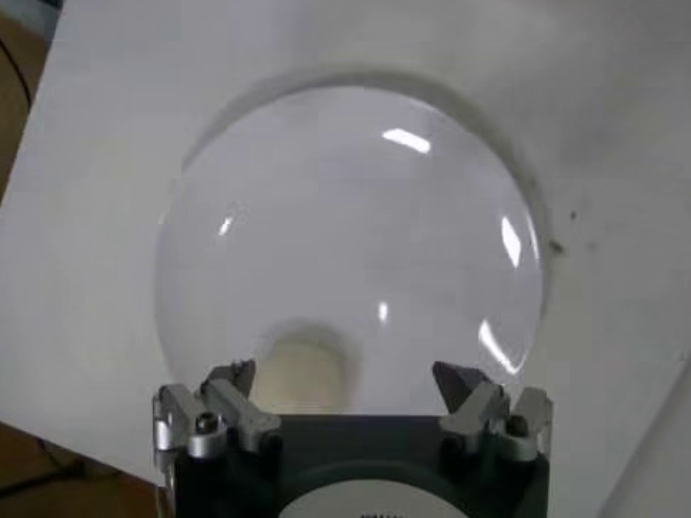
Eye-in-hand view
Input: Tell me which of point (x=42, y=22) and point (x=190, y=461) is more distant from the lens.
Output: point (x=42, y=22)
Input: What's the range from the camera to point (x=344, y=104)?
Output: 14 inches
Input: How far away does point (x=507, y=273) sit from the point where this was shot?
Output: 15 inches
